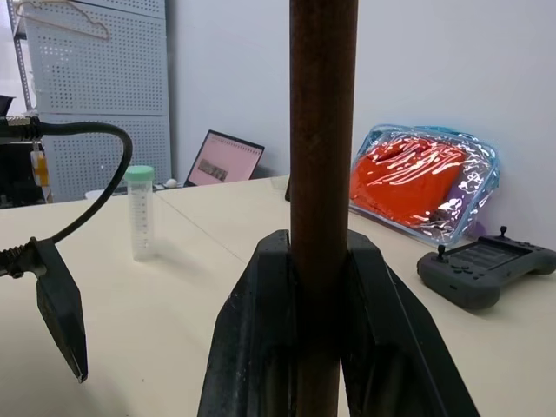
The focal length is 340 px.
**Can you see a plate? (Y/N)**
N.

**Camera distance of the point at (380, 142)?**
0.73 meters.

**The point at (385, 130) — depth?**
0.72 meters.

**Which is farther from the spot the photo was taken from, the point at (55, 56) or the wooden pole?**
The point at (55, 56).

